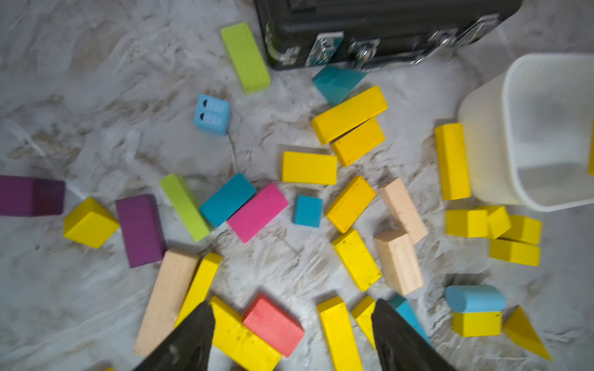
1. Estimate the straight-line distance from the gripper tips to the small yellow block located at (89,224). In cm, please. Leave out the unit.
20.0
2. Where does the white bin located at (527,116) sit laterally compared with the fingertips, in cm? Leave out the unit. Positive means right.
35.3
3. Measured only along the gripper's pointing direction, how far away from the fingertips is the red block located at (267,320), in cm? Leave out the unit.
7.1
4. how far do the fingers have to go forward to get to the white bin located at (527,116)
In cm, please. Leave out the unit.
26.7
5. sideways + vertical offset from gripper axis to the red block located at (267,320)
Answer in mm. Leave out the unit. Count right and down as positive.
-27, 114
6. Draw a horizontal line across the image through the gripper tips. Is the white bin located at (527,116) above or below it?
above
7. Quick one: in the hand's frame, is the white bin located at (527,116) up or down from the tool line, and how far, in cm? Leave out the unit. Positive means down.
-4.3
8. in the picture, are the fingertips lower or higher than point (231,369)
higher
